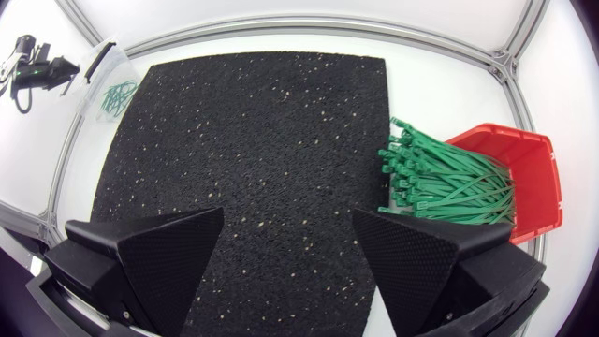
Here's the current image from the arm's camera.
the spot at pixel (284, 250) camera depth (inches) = 10.2
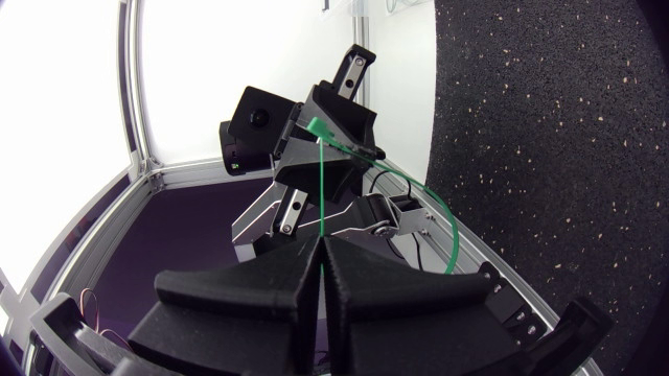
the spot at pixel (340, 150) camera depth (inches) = 3.8
